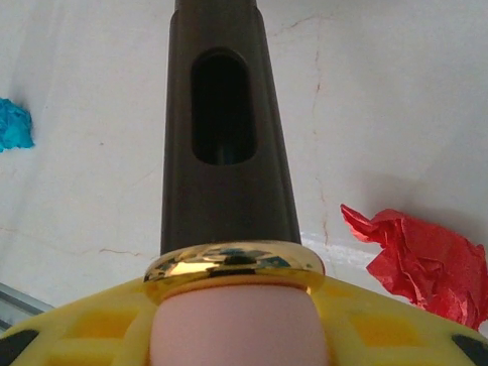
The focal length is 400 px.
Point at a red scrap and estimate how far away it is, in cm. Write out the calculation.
Location: (429, 265)
Opposite edges: (402, 294), (434, 224)
Span in the image = √((434 - 402)² + (294 - 224)²) = 77 px
Real span ≈ 3.4 cm
Depth = focal length · real span / span in the image = 400 · 3.4 / 77 = 17.7 cm
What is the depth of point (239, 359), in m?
0.052
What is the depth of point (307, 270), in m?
0.064
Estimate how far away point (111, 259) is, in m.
0.286
